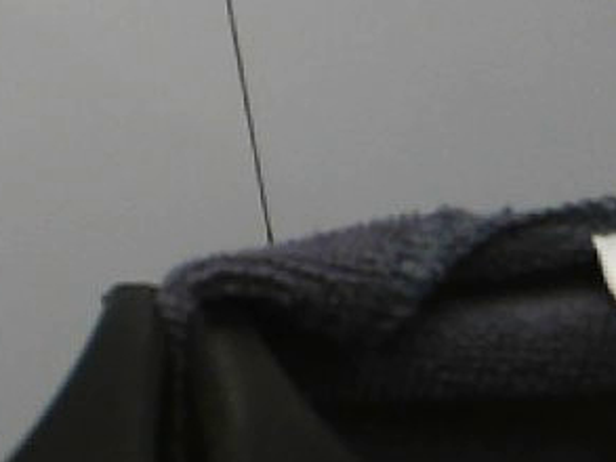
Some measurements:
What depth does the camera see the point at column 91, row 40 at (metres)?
0.537 m.

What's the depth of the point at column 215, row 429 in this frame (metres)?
0.089 m.

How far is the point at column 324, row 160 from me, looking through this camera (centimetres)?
63.2 cm.

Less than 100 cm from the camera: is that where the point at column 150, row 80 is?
Yes.

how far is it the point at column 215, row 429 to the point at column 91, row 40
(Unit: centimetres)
47.5 cm.

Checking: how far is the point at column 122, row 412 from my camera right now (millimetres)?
89 mm.

